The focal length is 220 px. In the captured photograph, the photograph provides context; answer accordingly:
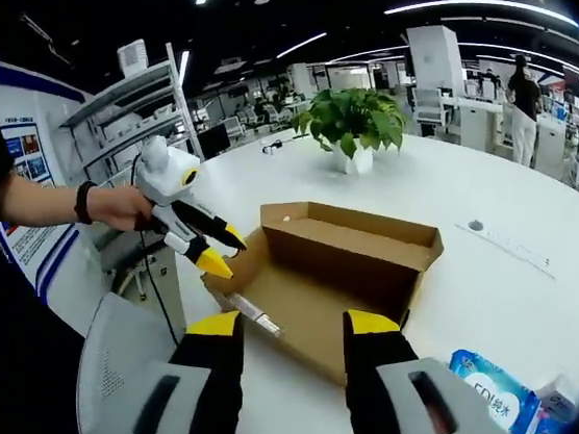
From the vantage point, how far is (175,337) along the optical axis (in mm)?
300

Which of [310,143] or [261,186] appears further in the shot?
[310,143]

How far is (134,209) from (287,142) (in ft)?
4.01

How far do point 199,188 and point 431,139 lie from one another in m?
1.17

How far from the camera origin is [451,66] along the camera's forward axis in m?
2.83

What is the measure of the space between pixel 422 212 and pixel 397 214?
6.4cm

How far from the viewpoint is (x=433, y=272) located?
31.5cm

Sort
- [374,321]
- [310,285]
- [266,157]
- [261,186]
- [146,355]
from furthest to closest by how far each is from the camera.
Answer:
[266,157] > [261,186] > [310,285] > [146,355] > [374,321]

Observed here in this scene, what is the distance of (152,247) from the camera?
218.3 cm

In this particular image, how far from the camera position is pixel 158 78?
5.896ft

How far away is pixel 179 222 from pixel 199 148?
2.01 metres

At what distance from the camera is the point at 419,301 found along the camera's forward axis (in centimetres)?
28.1

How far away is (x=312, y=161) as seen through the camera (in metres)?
0.91

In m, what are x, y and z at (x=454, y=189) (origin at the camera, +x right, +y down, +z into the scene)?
(0.463, -0.077, 0.487)

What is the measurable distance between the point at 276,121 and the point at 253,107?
3.344 feet

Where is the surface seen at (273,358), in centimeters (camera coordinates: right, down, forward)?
(-2.4, 20.5, 27.0)

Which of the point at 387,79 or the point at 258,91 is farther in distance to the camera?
the point at 258,91

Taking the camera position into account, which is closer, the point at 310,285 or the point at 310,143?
the point at 310,285

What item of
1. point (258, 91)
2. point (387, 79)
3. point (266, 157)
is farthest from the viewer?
point (258, 91)

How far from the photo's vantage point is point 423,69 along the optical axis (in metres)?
3.43

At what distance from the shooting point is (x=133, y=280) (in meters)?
1.77

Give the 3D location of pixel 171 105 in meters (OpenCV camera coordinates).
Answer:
(-1.840, -1.731, 2.738)

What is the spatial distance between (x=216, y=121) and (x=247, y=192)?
588.7 centimetres
